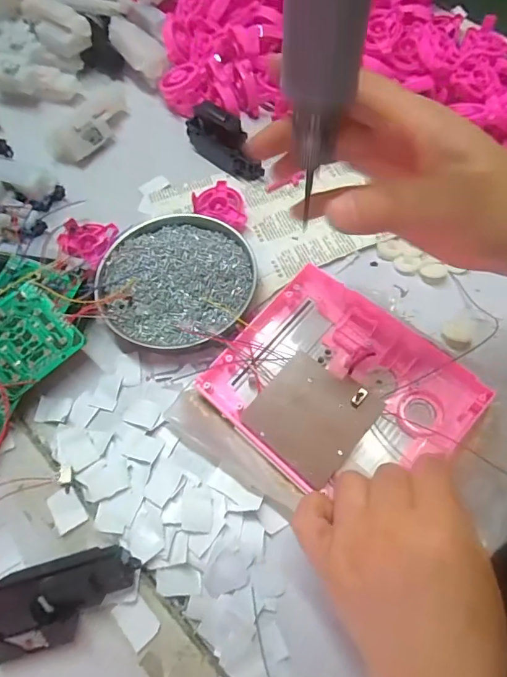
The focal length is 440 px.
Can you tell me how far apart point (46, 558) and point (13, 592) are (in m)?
0.033

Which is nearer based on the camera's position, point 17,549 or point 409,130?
point 409,130

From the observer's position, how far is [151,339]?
37.0 cm

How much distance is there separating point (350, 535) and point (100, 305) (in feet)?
0.842

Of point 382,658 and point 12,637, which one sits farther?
point 12,637

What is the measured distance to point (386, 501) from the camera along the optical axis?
232 mm

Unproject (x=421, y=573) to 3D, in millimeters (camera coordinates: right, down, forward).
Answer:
(76, 106, 202)

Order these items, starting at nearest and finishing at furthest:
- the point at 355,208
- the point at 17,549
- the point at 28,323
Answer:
the point at 355,208 → the point at 17,549 → the point at 28,323

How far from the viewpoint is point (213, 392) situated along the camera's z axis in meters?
0.326

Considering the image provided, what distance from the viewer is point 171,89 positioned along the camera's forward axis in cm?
49.1

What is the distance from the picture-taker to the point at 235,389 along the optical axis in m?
0.328

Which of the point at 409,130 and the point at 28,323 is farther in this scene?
the point at 28,323

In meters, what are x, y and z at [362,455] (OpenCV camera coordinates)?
(0.075, 0.081, 0.306)

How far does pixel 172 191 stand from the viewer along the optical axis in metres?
0.453

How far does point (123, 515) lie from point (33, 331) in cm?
15.7

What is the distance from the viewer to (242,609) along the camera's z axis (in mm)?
293

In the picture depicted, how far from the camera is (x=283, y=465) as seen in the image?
11.76 inches

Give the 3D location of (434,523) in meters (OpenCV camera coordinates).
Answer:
(0.086, 0.088, 0.211)

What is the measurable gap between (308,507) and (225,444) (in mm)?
88

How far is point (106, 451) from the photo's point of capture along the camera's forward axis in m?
0.337

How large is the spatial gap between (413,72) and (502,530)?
0.450 m

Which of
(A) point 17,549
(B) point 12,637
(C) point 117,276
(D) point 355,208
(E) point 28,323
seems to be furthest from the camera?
(C) point 117,276

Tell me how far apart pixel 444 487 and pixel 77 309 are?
0.954 ft
